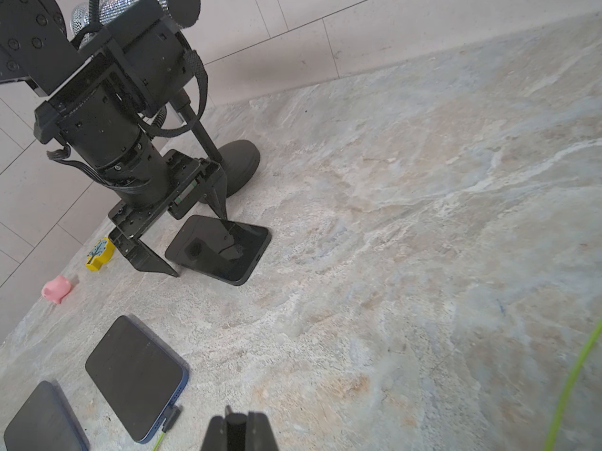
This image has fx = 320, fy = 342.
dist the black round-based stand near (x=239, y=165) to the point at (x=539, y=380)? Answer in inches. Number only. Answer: 14.3
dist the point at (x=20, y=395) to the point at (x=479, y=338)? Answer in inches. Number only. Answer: 20.5
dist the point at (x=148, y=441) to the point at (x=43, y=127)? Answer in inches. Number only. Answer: 10.4
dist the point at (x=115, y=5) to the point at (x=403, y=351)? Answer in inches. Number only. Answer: 15.6
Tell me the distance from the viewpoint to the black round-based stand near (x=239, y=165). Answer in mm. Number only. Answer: 447
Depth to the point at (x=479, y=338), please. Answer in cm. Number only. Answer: 22.5
